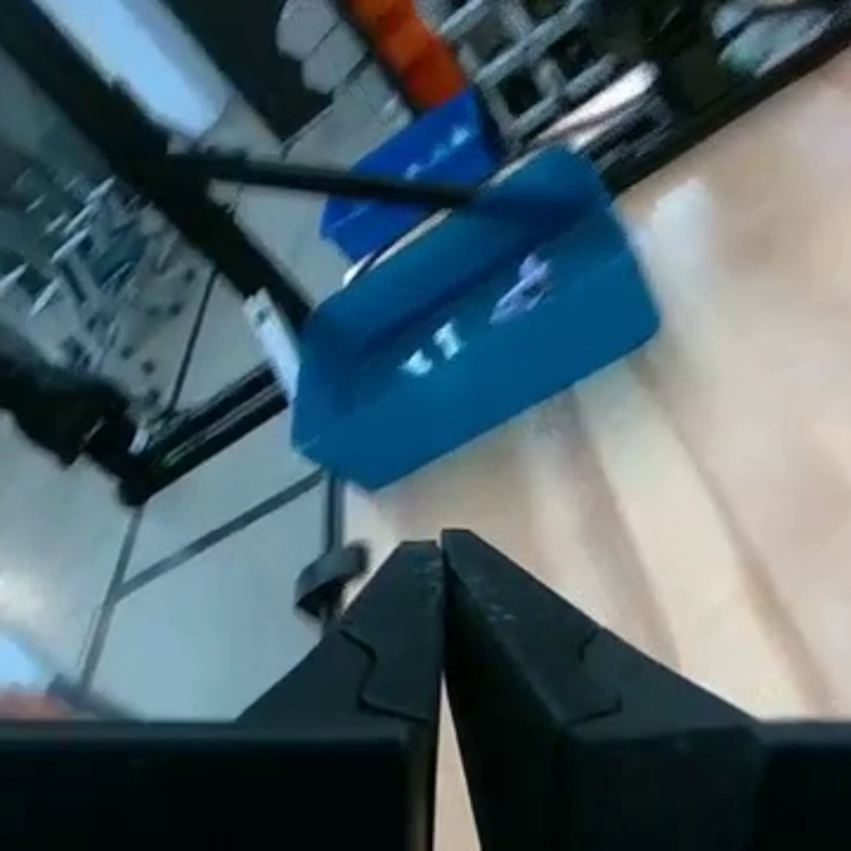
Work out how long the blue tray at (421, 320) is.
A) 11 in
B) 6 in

A) 11 in

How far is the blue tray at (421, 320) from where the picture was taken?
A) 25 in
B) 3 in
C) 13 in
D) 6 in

A) 25 in

